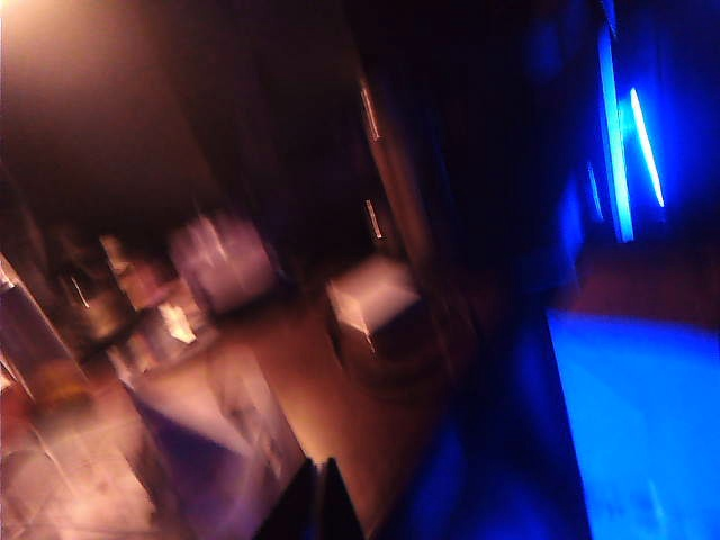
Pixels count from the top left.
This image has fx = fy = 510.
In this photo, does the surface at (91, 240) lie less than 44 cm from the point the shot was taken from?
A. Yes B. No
B.
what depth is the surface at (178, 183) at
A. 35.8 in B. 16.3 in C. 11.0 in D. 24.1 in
A.
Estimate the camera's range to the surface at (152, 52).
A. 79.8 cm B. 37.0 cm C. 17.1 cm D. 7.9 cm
A.
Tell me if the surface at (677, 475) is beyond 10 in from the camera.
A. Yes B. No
A.
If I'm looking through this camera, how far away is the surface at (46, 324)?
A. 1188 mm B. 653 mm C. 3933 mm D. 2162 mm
B.
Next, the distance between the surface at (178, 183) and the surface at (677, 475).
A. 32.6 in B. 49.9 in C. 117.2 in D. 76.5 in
A.
